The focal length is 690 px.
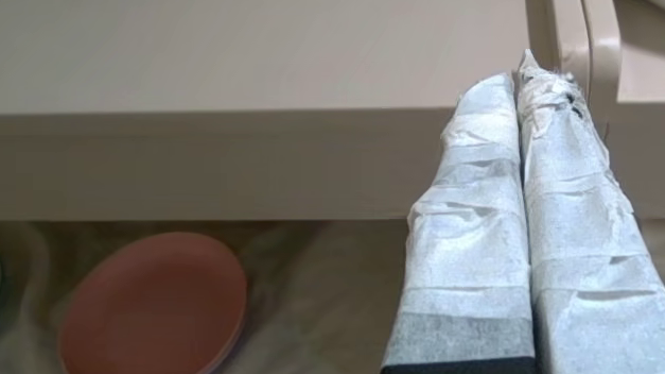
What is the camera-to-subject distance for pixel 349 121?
1.121ft

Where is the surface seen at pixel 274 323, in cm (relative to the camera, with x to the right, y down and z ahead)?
(-5.5, 13.9, 74.3)

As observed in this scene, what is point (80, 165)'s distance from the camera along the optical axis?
396 mm

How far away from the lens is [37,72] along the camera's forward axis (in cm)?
39.6

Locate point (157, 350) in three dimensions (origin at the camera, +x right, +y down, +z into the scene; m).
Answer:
(-0.172, 0.164, 0.758)

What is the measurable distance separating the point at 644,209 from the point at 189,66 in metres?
0.261

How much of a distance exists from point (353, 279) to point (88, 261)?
1.043ft

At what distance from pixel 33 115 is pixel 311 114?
141 mm

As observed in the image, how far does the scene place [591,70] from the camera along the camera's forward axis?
304mm

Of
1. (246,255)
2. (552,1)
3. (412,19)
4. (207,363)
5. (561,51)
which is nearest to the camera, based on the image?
(561,51)

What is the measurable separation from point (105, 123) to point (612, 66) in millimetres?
254

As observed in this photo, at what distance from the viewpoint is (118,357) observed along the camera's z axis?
759mm

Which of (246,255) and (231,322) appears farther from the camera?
(246,255)

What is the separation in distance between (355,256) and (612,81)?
0.504 m

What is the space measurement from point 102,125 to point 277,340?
0.411 m

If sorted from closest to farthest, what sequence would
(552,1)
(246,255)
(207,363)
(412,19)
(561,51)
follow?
(561,51) → (552,1) → (412,19) → (207,363) → (246,255)

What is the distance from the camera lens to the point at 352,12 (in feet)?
1.291

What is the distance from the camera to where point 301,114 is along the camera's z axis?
0.344 meters

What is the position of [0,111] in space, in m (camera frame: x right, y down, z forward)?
(-0.164, -0.040, 0.377)

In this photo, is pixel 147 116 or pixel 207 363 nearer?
pixel 147 116

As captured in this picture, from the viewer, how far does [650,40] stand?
0.335 meters

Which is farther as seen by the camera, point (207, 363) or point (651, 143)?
point (207, 363)

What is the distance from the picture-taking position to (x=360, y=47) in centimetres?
37.0
